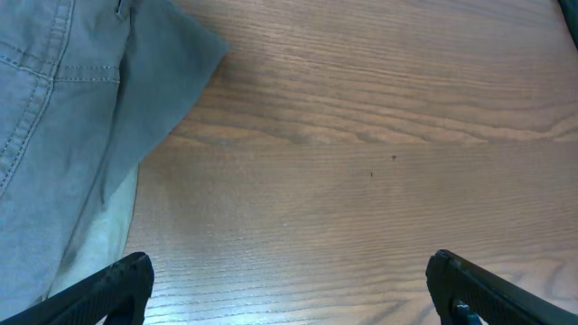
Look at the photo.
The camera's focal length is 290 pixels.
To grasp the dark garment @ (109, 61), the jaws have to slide left.
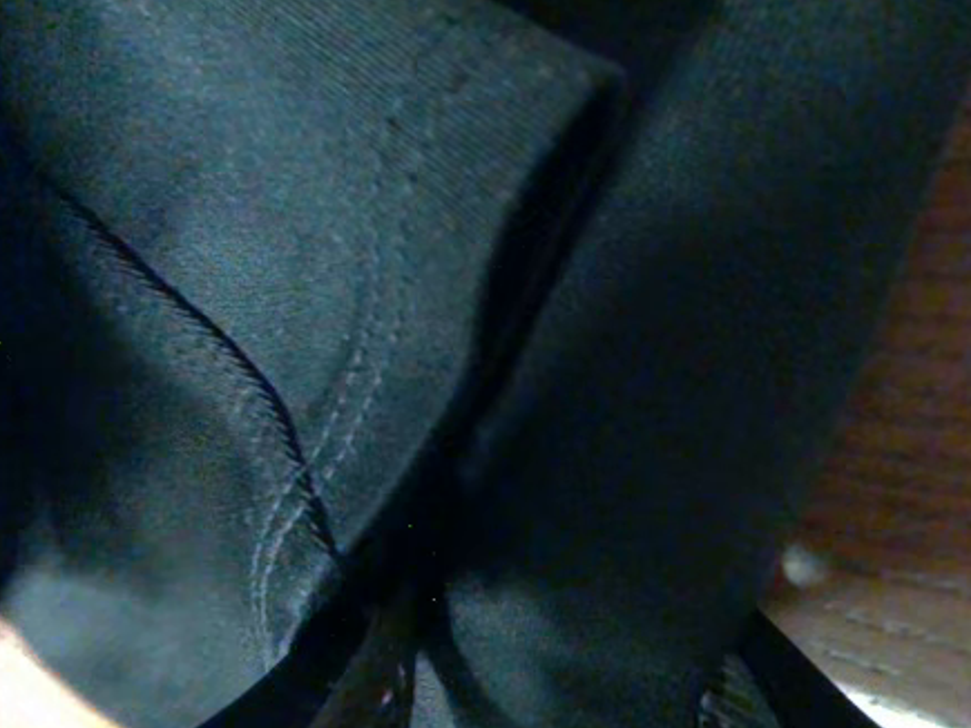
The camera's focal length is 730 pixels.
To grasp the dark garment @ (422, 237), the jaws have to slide left.
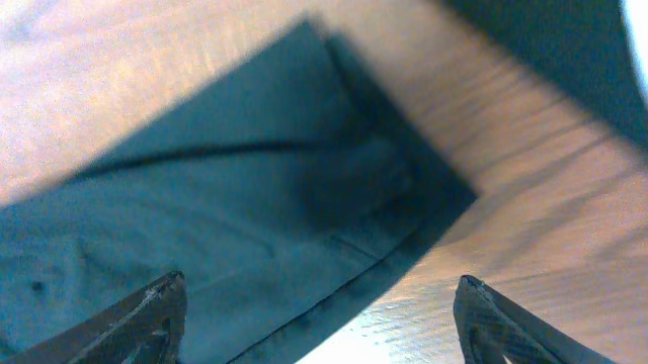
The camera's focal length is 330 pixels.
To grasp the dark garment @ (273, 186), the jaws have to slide left.
